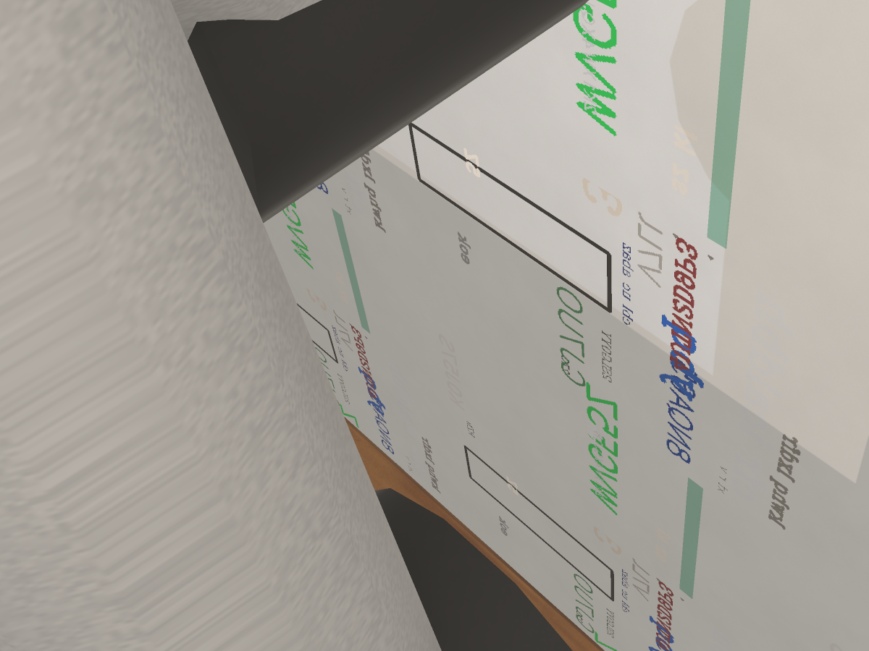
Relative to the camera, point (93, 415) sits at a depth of 0.12m.
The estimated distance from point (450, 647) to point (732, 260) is 0.38m.
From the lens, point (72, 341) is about 0.12m away.
